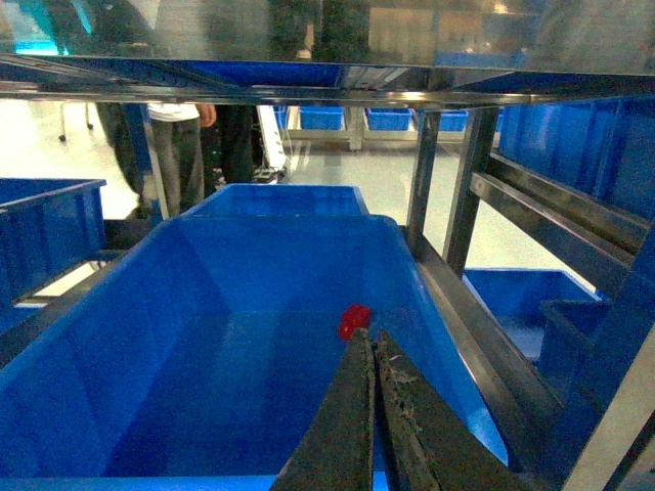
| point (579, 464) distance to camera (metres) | 0.33 |
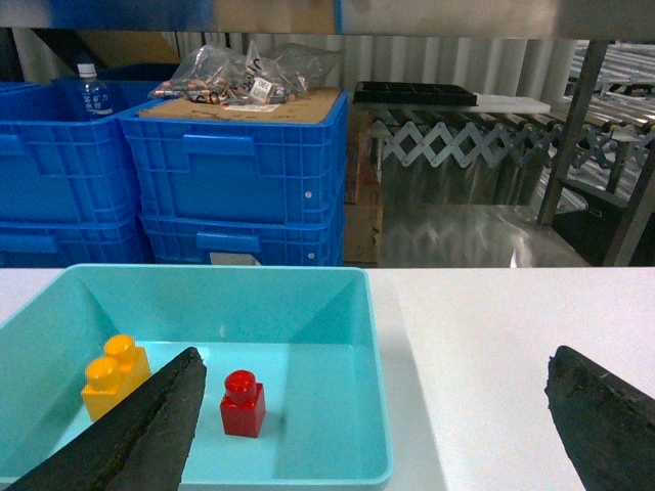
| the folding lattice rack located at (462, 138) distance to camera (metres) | 1.51 |
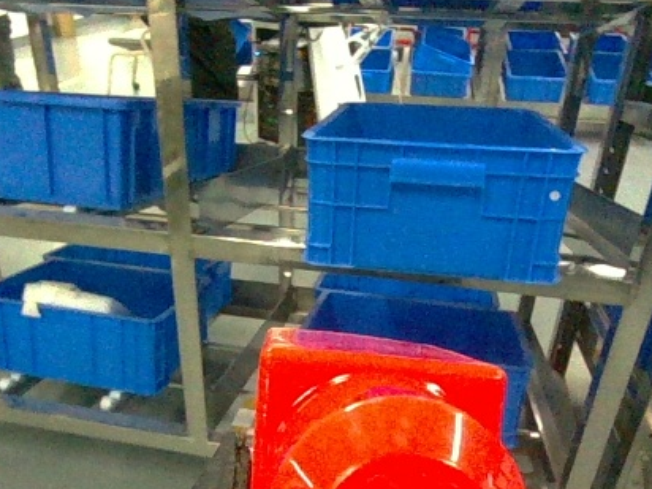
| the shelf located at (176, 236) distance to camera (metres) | 0.95 |
